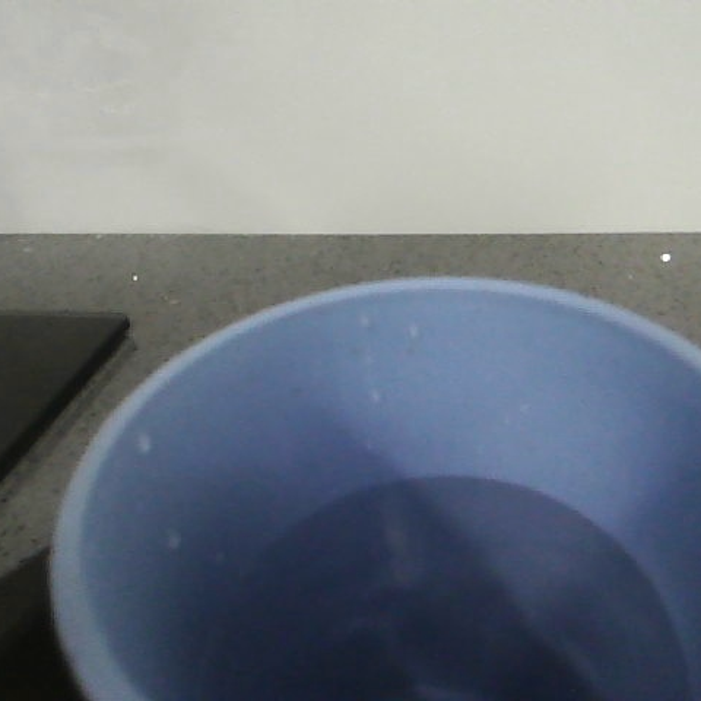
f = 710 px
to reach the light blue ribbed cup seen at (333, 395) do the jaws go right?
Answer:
No
